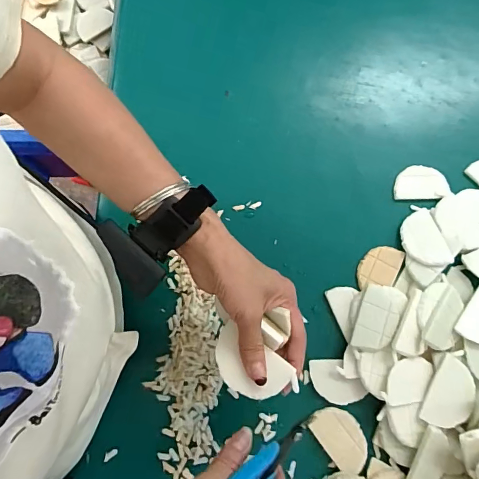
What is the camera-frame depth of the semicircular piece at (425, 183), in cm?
48.3
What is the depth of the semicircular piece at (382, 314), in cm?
42.0
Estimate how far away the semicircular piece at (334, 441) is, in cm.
40.0
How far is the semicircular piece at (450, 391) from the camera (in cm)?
39.5
